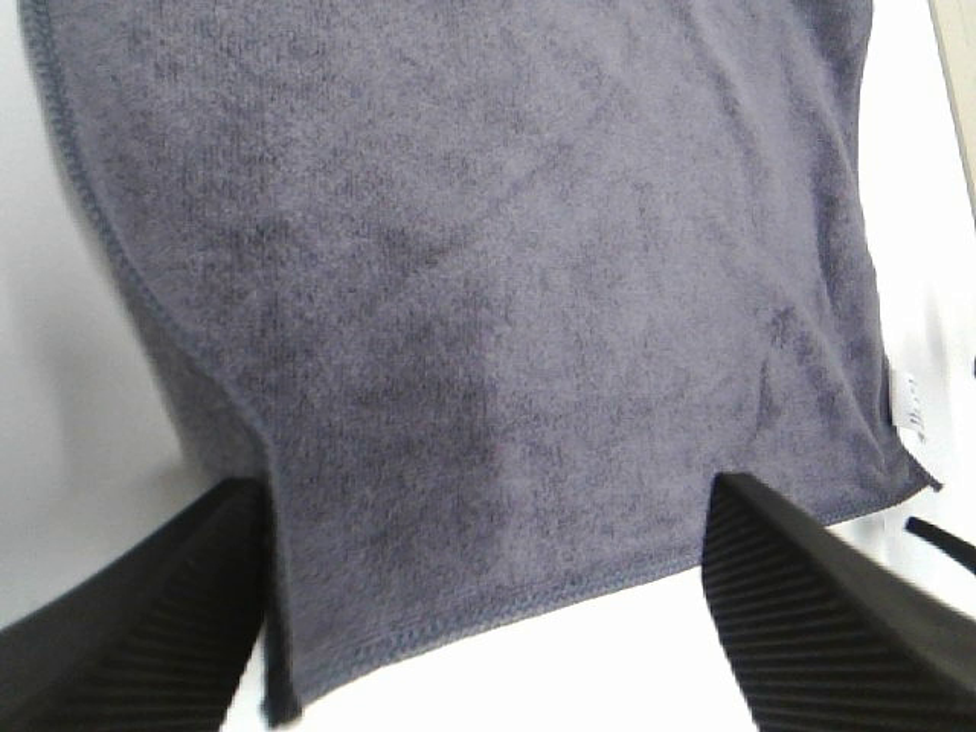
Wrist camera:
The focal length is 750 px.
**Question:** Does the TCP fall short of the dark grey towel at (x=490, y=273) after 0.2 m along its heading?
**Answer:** No.

